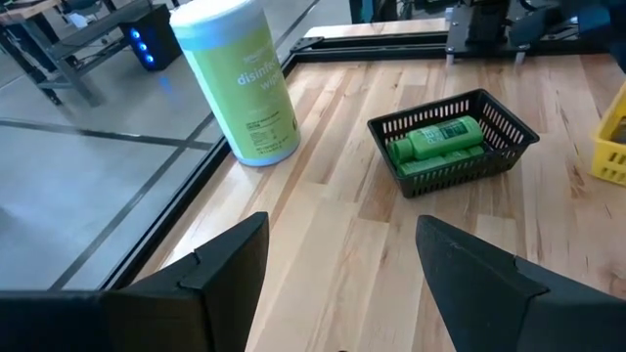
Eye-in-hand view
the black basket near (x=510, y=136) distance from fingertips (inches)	13.3
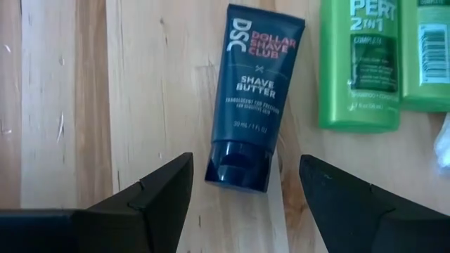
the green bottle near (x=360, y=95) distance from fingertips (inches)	2.5
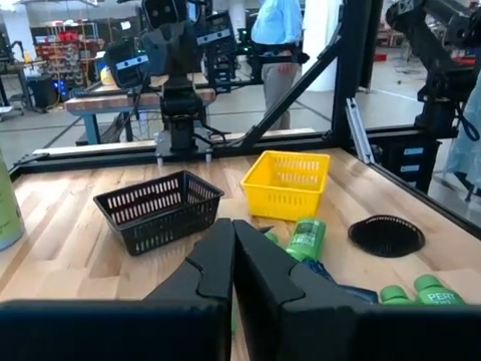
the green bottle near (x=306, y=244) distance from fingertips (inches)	11.4
